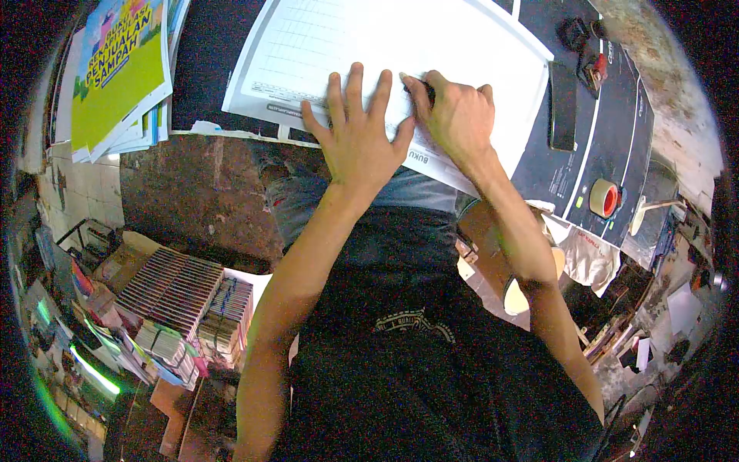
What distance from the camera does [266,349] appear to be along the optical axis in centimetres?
31.0

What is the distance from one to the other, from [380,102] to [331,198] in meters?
0.131

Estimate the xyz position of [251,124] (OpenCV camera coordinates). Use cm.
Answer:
(-15.5, -13.9, 26.0)

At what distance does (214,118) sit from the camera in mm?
245

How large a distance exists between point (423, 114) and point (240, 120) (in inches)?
9.29

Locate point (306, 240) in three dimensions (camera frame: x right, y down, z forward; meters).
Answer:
(-0.078, 0.012, 0.287)

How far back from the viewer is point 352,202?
277 millimetres

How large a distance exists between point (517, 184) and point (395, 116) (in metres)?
0.243

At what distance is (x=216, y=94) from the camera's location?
0.230m

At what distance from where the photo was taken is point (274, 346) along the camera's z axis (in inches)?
12.05

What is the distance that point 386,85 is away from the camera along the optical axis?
24.3 centimetres

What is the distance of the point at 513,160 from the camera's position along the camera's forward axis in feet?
1.043

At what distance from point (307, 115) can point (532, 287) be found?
1.305 feet

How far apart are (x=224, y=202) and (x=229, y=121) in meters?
1.020

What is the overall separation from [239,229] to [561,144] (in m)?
1.374

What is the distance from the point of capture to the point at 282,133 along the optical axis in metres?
0.271

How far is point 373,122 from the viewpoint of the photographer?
252mm

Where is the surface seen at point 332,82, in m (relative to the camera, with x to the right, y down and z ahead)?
(-0.044, -0.179, 0.242)
